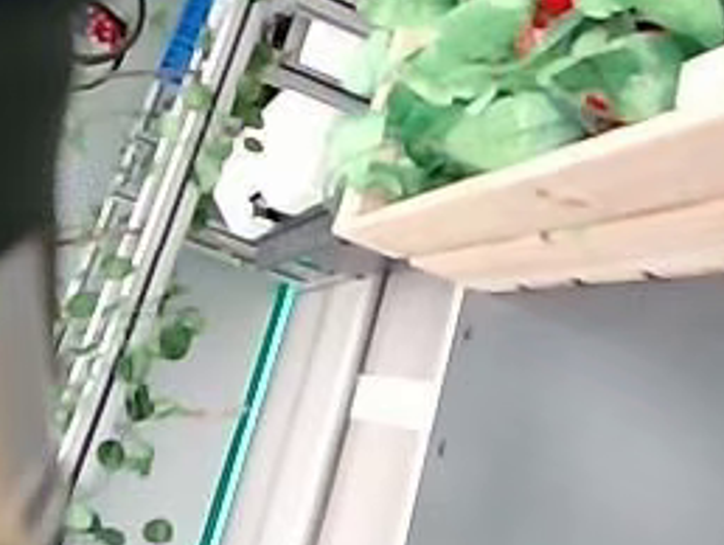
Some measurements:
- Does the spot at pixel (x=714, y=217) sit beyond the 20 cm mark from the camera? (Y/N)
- Y
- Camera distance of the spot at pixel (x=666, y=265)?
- It's 40.9 cm away.
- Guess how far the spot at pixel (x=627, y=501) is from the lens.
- Around 41.2 cm.
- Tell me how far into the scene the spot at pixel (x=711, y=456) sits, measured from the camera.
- Looks like 37.5 cm.
